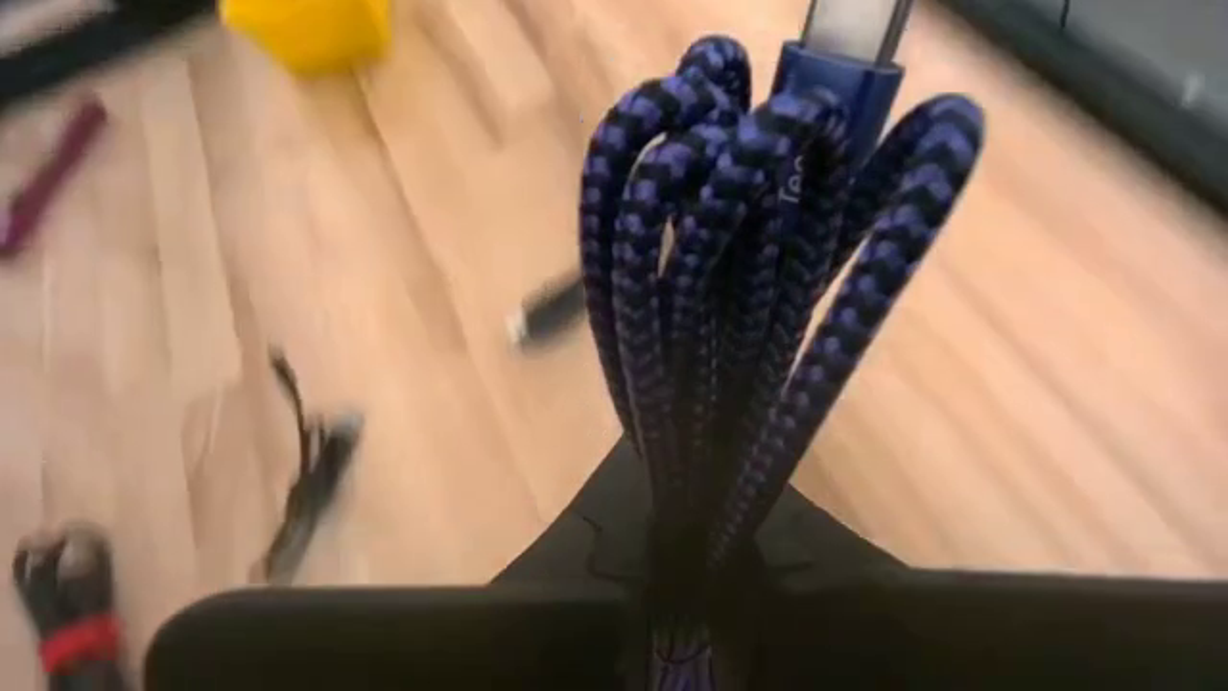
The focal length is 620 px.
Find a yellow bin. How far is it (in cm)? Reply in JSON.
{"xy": [321, 35], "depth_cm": 48.1}
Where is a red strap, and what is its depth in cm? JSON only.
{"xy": [87, 640], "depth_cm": 31.4}
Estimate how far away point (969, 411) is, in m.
0.303
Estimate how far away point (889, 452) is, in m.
0.302
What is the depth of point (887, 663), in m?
0.042
